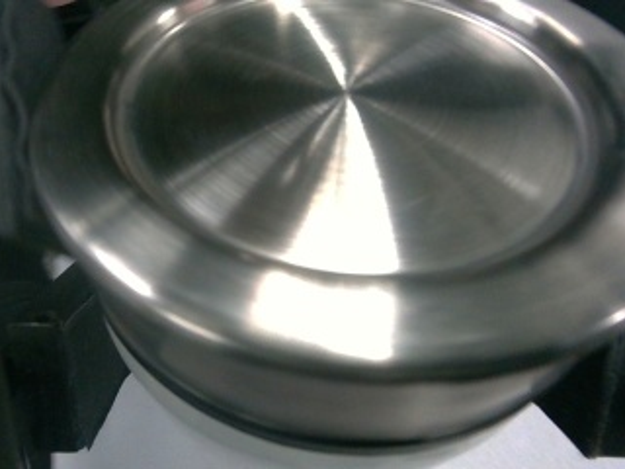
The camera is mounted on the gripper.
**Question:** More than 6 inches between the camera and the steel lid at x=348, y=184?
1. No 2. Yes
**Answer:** 1

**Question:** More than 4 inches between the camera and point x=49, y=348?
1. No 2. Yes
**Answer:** 1

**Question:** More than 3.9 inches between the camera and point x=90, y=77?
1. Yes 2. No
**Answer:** 2

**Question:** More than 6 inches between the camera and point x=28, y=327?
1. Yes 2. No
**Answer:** 2

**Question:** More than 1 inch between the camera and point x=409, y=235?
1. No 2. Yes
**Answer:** 2

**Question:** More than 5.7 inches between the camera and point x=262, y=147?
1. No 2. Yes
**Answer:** 1

